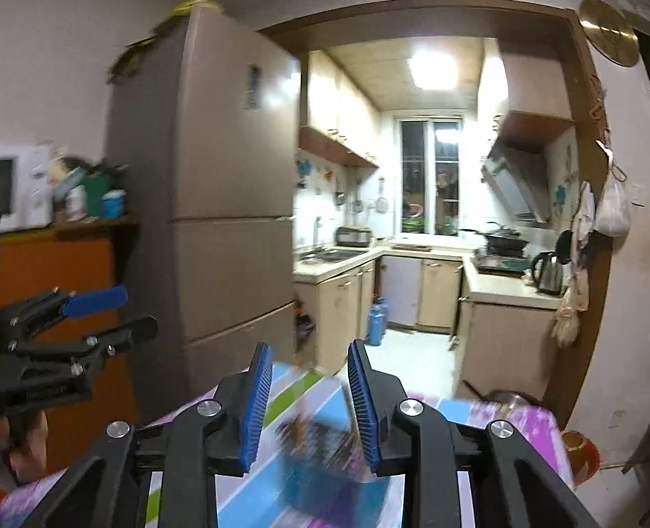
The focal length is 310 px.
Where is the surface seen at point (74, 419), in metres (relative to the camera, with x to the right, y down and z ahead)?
(-0.773, 0.486, 0.631)

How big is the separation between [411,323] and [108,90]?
2997mm

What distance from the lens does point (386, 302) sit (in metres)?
2.996

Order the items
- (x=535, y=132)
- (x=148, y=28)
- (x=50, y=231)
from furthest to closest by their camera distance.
1. (x=535, y=132)
2. (x=148, y=28)
3. (x=50, y=231)

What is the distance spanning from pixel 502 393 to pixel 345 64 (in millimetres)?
2438

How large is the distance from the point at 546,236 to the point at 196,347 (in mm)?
2033

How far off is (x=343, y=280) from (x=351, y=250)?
88.8 cm

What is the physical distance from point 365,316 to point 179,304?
195.4 centimetres

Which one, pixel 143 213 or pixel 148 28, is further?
pixel 148 28

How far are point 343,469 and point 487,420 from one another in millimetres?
414

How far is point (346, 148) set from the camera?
234.9 cm

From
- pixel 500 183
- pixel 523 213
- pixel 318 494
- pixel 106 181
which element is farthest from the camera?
pixel 500 183

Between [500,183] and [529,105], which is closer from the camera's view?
[529,105]

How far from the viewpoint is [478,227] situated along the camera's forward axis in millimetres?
2966

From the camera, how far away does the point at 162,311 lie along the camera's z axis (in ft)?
2.687

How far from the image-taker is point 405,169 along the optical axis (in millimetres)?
3271

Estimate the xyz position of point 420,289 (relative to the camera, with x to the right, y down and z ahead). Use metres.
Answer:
(0.903, 0.234, 2.822)

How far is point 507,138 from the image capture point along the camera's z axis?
1545 millimetres

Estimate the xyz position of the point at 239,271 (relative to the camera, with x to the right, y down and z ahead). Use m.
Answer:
(-0.272, 0.022, 0.962)

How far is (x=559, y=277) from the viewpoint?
4.003 ft

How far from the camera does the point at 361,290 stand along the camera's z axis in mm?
2382

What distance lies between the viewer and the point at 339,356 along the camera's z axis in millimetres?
2061

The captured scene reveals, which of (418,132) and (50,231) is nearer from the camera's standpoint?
(50,231)
